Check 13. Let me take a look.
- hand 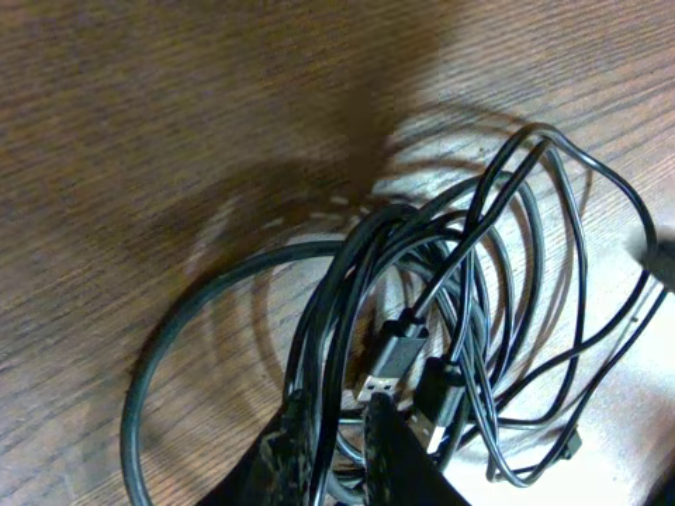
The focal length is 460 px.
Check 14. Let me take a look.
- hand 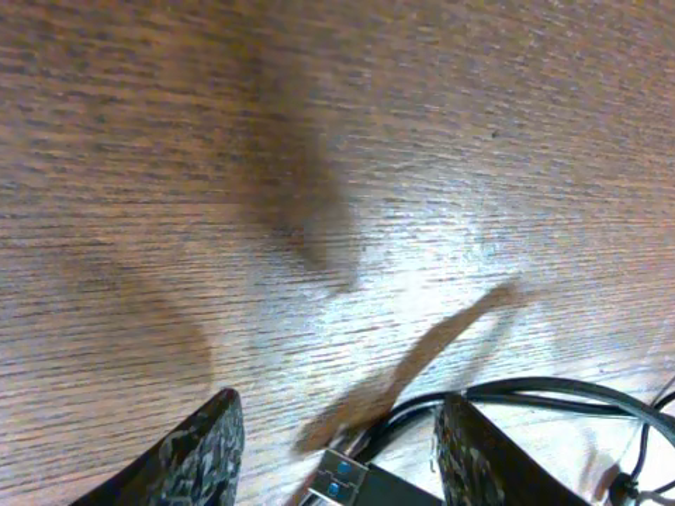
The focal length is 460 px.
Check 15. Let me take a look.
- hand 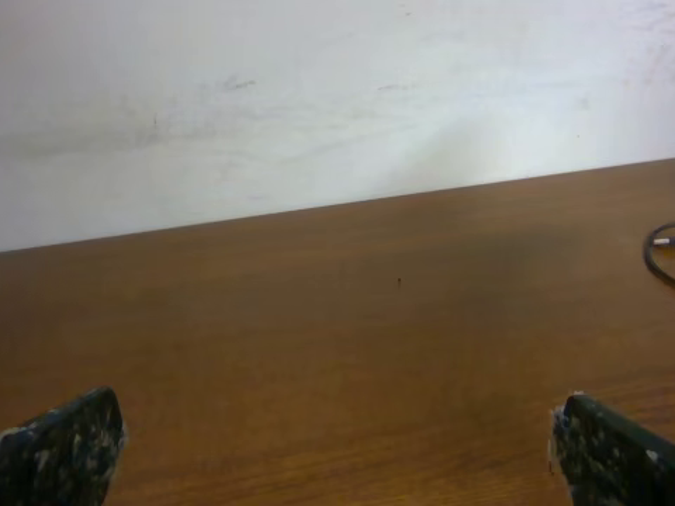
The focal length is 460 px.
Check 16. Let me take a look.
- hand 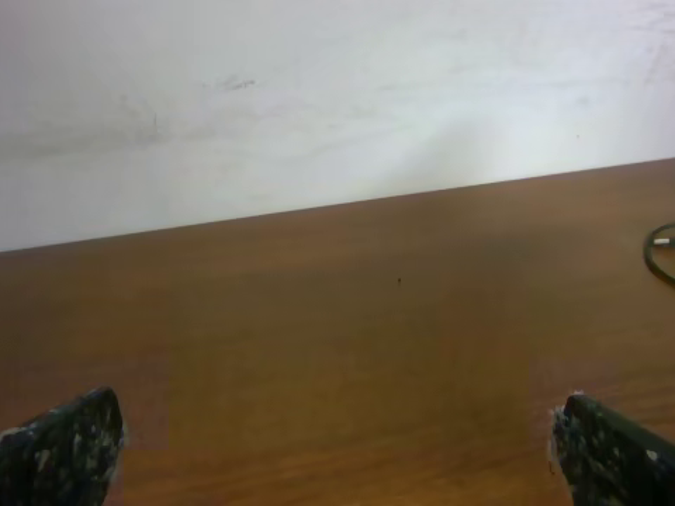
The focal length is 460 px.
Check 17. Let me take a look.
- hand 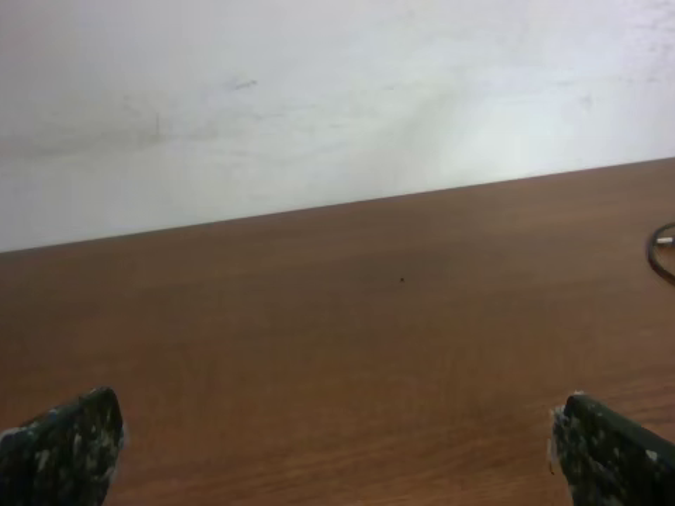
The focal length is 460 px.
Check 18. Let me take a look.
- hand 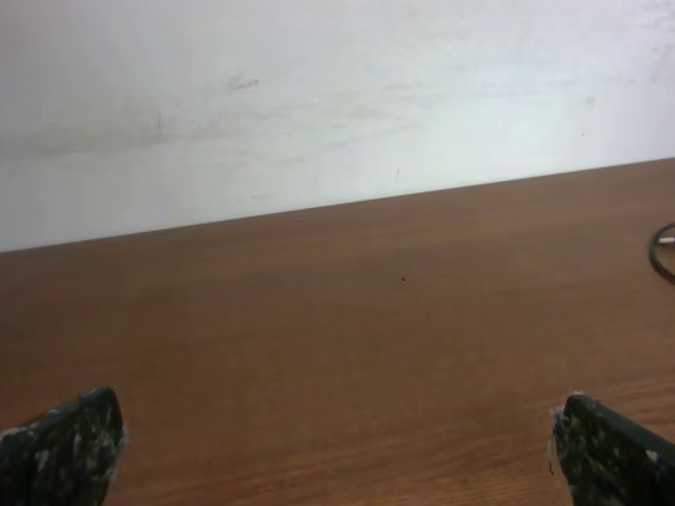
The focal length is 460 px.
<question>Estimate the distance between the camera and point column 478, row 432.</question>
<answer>about 29.1 cm</answer>
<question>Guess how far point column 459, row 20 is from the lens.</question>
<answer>about 54.0 cm</answer>
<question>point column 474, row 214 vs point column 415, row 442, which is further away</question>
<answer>point column 474, row 214</answer>
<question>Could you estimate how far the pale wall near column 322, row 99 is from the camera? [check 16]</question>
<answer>about 56.5 cm</answer>
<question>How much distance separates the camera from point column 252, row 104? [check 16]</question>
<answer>about 55.9 cm</answer>
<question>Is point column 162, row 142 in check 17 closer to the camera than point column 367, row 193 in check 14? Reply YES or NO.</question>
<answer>NO</answer>
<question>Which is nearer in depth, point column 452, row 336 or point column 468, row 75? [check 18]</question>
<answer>point column 452, row 336</answer>
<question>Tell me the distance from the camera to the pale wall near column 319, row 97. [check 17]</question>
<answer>about 56.4 cm</answer>
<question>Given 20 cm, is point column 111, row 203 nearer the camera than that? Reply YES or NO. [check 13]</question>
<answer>YES</answer>
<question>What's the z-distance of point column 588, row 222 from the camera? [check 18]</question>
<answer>about 51.3 cm</answer>
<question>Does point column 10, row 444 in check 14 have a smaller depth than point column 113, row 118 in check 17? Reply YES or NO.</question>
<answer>YES</answer>
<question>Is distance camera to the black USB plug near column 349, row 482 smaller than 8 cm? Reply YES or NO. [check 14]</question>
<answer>NO</answer>
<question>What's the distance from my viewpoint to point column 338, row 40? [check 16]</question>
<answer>about 53.6 cm</answer>
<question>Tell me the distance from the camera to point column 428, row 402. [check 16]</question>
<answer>about 31.6 cm</answer>
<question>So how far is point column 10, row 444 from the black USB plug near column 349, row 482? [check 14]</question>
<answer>about 8.4 cm</answer>
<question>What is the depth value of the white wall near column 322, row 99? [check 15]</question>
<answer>about 56.5 cm</answer>
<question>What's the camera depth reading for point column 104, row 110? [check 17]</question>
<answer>about 54.1 cm</answer>
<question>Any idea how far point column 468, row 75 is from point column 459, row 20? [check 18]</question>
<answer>about 6.5 cm</answer>
